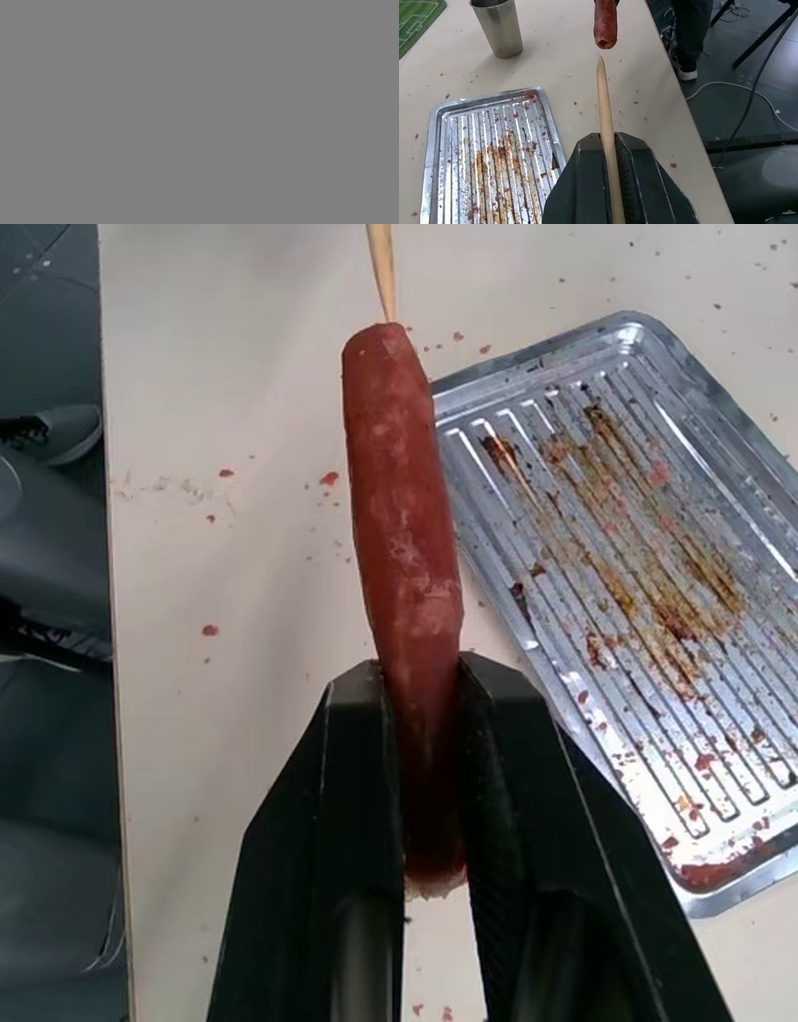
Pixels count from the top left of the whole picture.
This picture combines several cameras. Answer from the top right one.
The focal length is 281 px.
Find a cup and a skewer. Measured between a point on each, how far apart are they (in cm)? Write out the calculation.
Cup: at (498, 22), depth ≈ 37.7 cm
Skewer: at (606, 124), depth ≈ 9.6 cm
Gap across the image ≈ 18.6 cm
Depth gap = 37.7 − 9.6 = 28.1 cm
Straight-line distance = √(gap across the image² + depth gap²) = √(18.6² + 28.1²) = 33.7 cm
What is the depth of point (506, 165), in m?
0.284
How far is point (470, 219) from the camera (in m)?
0.250
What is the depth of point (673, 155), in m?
0.276
